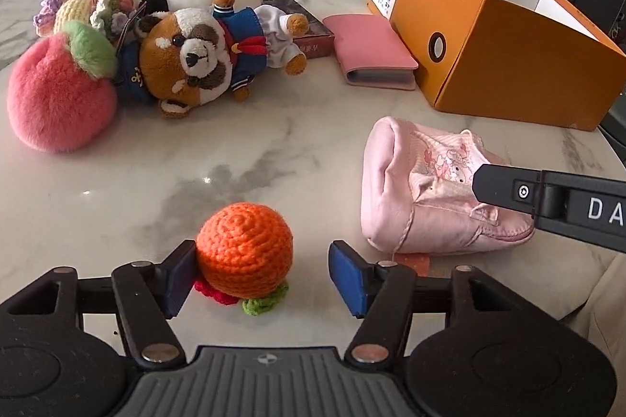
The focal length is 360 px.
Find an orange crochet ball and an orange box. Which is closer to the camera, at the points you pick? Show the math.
Orange crochet ball: pixel (244, 247), depth ≈ 13.0 cm
Orange box: pixel (499, 47), depth ≈ 23.4 cm
Depths: 13.0 < 23.4
Closer: orange crochet ball
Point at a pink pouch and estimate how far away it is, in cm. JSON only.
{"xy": [420, 204], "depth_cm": 17.5}
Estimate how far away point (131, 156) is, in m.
0.22
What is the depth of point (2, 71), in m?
0.28
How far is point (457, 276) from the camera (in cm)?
8.7
